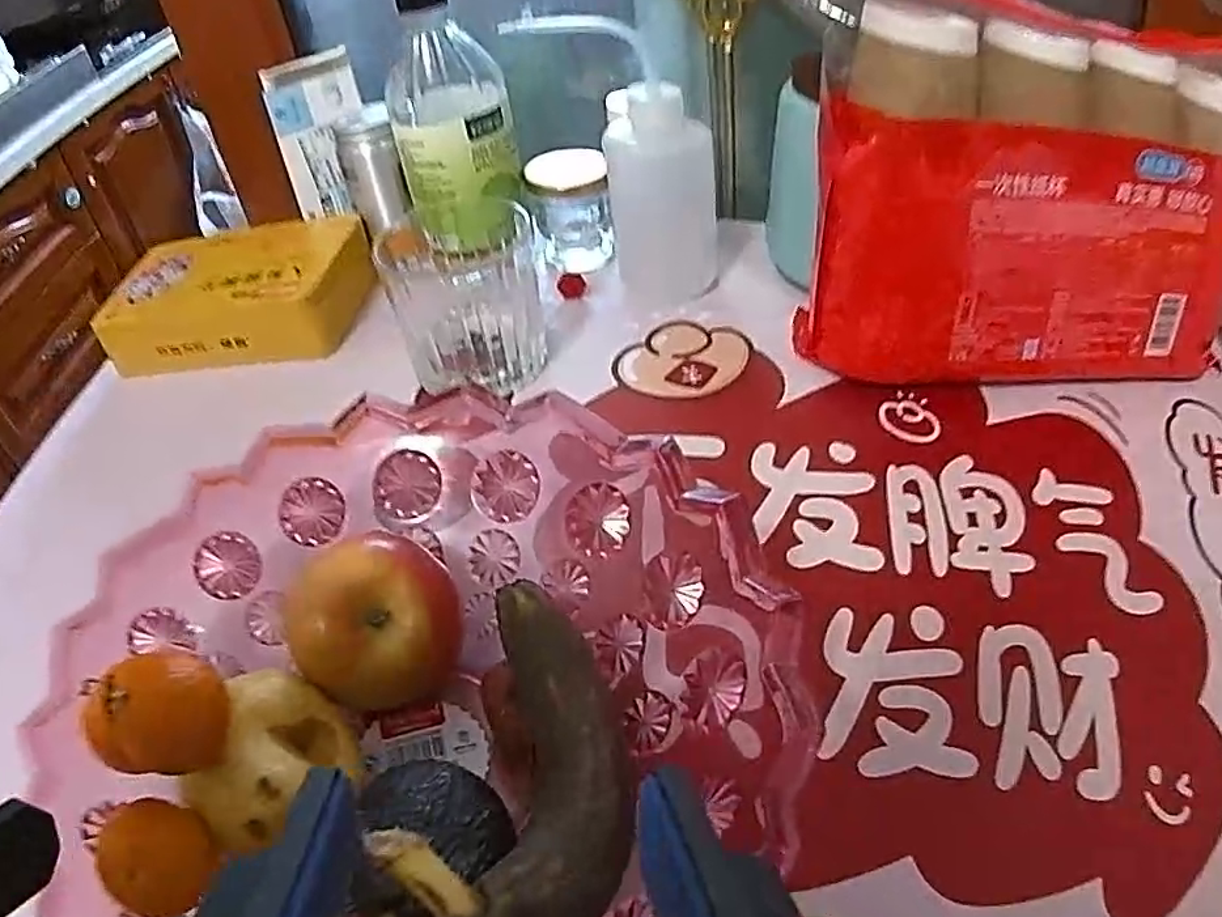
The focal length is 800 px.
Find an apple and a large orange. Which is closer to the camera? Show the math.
Apple: at (372, 619), depth ≈ 27.9 cm
Large orange: at (161, 708), depth ≈ 22.2 cm
Depths: 22.2 < 27.9
Answer: large orange
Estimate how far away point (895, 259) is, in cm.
32.1
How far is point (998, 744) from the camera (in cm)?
26.0
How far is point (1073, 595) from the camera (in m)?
0.287
